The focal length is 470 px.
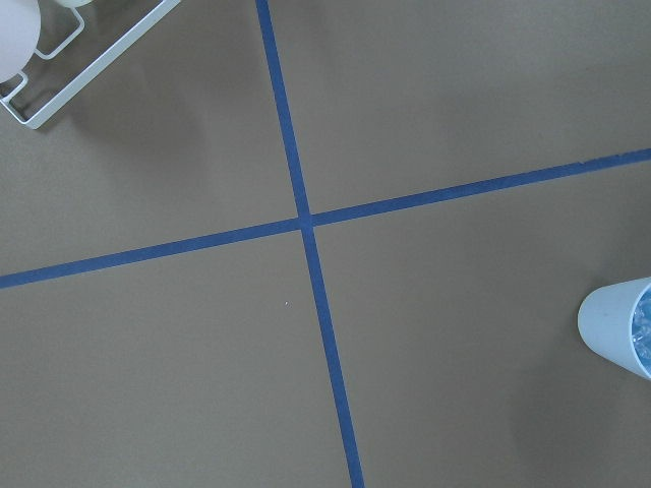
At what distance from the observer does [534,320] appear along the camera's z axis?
0.383 metres

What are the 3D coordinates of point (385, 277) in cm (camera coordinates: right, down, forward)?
(4.8, 2.5, 38.5)

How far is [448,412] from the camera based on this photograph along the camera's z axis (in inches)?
14.91

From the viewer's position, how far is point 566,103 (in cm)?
39.4

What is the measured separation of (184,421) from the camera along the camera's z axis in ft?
1.237

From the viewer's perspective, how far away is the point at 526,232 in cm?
38.7

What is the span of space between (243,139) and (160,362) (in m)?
0.193

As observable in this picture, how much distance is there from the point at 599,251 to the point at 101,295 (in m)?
0.407

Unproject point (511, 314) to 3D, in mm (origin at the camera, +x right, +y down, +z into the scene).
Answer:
(150, 55, 383)

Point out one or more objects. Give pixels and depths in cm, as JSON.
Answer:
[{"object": "cup", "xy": [620, 327], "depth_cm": 31.1}]

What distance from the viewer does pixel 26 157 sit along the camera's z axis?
1.276 feet

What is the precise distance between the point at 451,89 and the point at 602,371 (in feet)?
0.856

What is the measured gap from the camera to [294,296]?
1.258ft

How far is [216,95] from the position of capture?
1.289 feet

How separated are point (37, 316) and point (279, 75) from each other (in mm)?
278
